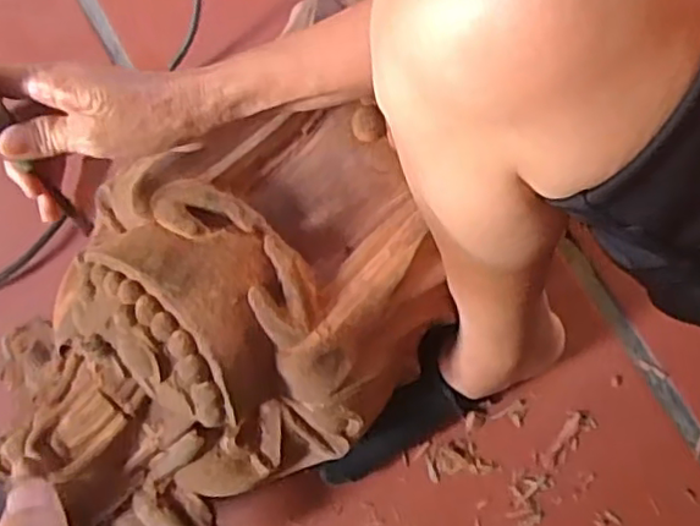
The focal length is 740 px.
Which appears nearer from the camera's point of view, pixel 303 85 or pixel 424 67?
pixel 424 67

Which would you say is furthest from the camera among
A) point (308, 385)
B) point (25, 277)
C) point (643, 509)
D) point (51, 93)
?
point (25, 277)

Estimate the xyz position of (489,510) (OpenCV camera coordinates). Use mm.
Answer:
(115, 203, 606)

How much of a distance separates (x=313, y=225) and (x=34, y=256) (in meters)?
0.281

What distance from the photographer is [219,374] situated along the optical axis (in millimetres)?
474

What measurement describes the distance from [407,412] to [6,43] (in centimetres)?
55.1

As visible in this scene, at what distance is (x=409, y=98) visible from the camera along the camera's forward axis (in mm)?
273

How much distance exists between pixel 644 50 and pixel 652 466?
18.46 inches

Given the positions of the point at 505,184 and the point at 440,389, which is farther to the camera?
the point at 440,389

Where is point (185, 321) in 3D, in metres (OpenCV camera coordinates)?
(-0.104, 0.037, 0.476)

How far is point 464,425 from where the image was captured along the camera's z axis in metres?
0.621

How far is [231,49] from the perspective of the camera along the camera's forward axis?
2.384ft

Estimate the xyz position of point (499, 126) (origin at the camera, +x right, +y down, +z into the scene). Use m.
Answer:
(0.054, -0.049, 0.263)

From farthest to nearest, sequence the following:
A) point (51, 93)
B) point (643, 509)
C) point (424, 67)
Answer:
point (643, 509), point (51, 93), point (424, 67)

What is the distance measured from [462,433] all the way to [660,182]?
0.378 m

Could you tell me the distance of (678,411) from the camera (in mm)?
621

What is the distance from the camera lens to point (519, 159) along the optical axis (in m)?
0.278

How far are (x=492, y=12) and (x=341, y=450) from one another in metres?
0.380

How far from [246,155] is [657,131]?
12.87 inches

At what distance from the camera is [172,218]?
500 mm

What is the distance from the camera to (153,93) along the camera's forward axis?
425mm

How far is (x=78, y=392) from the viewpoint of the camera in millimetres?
531

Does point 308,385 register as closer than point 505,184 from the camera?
No
